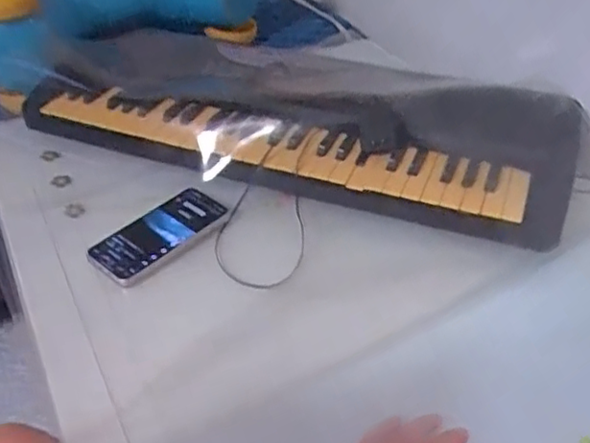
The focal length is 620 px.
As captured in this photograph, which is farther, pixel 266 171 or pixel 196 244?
pixel 266 171

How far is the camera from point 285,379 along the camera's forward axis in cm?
57.0

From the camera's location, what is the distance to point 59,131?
2.842 feet

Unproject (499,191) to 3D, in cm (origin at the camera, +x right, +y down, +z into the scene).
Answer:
(23.9, -3.5, 72.7)

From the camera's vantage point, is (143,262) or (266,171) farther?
(266,171)

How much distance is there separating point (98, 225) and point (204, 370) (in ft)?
0.928

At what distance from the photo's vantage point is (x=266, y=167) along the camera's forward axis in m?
0.803

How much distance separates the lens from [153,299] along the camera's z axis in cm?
66.7

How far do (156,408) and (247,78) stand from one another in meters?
0.521

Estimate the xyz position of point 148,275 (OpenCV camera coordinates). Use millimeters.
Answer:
(-163, 60, 694)

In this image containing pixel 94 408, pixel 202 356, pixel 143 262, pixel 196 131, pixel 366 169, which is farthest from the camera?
pixel 196 131

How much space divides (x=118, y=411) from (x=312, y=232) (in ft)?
0.979

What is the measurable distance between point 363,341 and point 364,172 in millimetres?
252

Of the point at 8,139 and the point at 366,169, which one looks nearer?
the point at 366,169

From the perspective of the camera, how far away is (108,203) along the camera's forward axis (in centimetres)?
80.9

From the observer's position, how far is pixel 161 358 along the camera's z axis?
0.598 m

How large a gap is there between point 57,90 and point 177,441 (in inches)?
23.96

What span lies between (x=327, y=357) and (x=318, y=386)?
33 millimetres

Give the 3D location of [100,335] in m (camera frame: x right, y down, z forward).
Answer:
(-0.194, 0.113, 0.620)

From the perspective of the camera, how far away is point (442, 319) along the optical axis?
626 millimetres

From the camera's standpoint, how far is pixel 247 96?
905 mm

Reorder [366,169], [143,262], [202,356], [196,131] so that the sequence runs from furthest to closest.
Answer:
[196,131], [366,169], [143,262], [202,356]

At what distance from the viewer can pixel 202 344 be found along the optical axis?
2.000 feet
